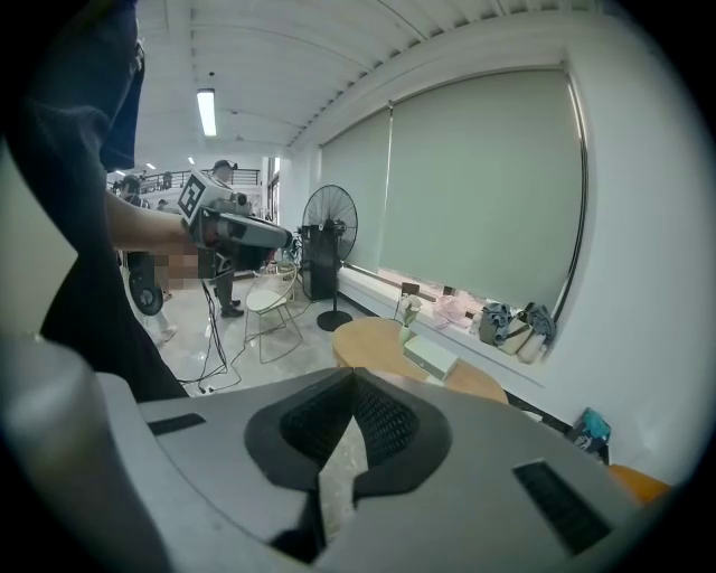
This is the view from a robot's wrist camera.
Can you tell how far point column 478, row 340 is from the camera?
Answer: Roughly 1.13 metres
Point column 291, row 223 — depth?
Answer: Roughly 3.97 metres
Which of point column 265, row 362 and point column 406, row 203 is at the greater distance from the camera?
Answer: Point column 406, row 203
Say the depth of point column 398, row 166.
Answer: Roughly 1.66 metres
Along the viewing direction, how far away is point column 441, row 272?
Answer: Roughly 1.56 metres
